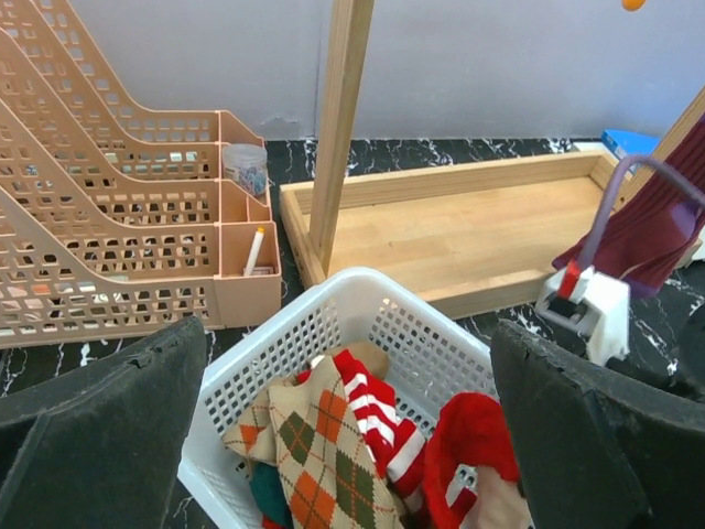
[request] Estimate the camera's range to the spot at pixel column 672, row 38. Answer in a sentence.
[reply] It's 0.826 meters away.
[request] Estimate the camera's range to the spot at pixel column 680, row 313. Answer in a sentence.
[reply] It's 0.649 meters away.
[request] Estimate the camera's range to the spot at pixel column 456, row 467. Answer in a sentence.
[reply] It's 0.384 meters away.
